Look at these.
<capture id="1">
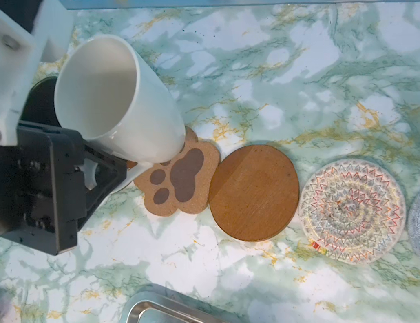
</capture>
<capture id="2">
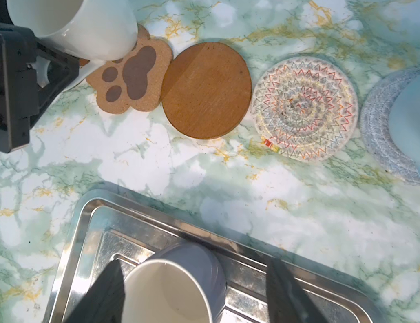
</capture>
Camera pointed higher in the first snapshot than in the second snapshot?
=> yes
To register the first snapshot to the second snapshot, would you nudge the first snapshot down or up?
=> up
